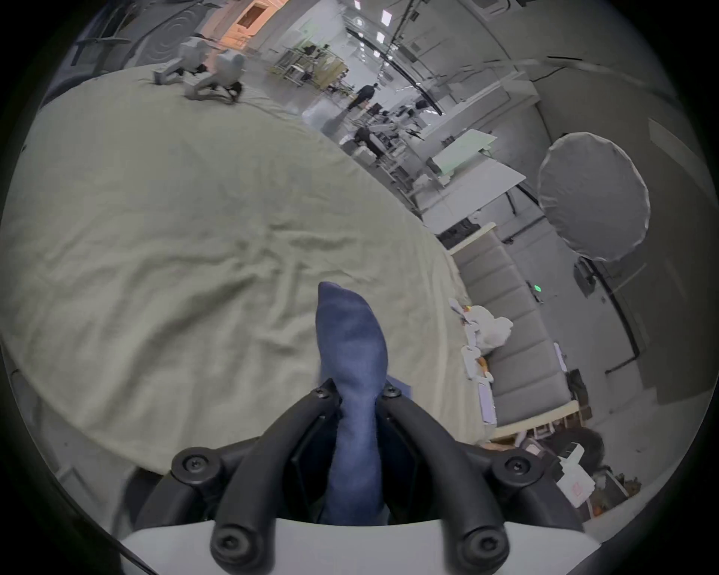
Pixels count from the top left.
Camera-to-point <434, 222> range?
311.8 centimetres
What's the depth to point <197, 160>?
26.4 centimetres
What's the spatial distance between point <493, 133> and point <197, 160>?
711.0 centimetres
